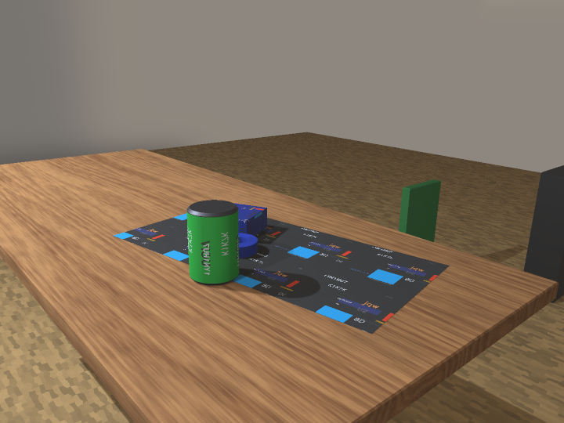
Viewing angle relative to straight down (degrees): 73°
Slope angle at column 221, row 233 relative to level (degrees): 90°
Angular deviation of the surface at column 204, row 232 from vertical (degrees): 0°
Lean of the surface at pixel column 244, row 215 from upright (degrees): 89°
